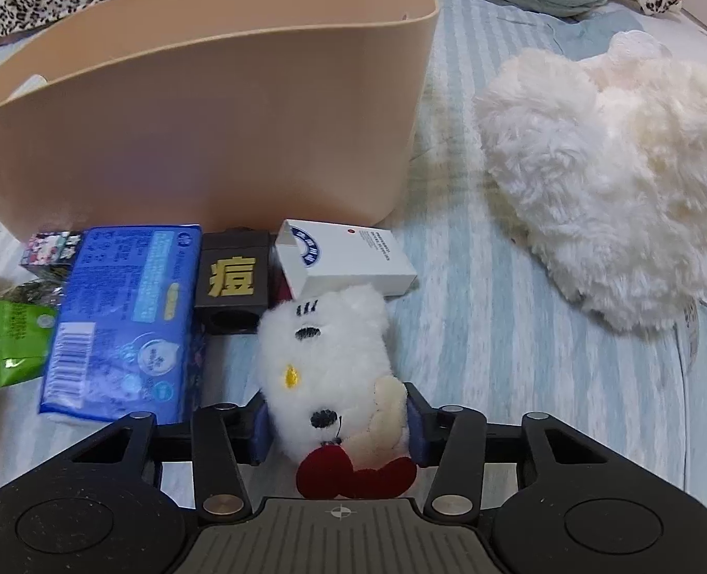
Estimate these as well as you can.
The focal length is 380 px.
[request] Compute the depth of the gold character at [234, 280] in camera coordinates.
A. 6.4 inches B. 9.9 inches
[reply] A
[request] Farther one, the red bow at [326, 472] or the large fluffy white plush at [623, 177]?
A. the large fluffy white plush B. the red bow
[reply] A
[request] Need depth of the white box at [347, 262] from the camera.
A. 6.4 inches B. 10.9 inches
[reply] A
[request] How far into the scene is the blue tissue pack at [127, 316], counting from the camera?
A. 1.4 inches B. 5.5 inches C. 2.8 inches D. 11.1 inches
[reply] B
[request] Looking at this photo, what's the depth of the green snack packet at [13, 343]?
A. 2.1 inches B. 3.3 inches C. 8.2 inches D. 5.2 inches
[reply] D
